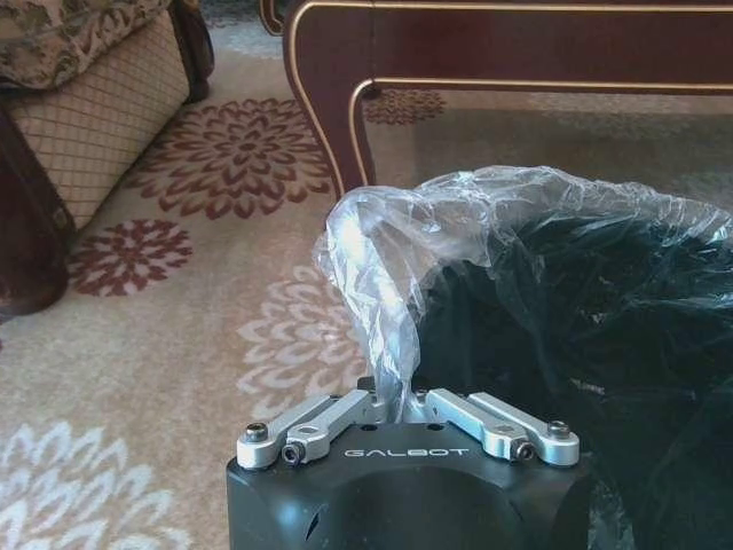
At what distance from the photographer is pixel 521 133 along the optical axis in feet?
3.953

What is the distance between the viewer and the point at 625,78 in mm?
612

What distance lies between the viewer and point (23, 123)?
2.261ft

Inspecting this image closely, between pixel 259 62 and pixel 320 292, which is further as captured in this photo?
pixel 259 62

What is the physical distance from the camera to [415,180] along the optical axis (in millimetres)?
1040

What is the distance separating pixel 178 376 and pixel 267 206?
0.433 metres

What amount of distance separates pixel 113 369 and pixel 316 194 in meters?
0.534

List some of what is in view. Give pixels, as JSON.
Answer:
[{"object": "black trash bin", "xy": [573, 309]}]

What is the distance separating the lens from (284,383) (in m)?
0.654

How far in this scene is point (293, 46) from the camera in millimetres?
609

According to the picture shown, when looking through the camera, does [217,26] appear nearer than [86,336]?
No

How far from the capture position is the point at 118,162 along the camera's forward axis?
949 mm

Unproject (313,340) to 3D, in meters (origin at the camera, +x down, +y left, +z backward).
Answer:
(0.093, 0.087, -0.710)

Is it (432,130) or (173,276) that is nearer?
(173,276)

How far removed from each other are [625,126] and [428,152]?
580 millimetres

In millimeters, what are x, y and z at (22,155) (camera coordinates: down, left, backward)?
(-192, 527, -681)

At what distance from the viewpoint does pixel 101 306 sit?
76.2 cm

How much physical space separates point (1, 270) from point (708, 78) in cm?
103.0
